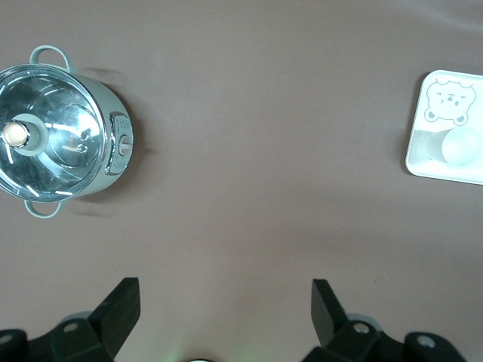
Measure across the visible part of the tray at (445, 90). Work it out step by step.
True size ≈ 22.2 cm
Edges: (442, 179), (455, 72)
Size in pixels = sqrt((455 - 442)^2 + (179 - 72)^2) = 108 px
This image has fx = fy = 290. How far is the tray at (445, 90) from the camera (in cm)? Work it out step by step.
Distance from the camera = focal length * true size / size in pixels = 290 * 22.2 / 108 = 59.6 cm
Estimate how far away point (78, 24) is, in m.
0.614
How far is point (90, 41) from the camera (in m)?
0.618
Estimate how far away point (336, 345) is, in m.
0.093
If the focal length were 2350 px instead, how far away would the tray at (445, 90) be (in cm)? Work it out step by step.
Distance from the camera = focal length * true size / size in pixels = 2350 * 22.2 / 108 = 483.1 cm
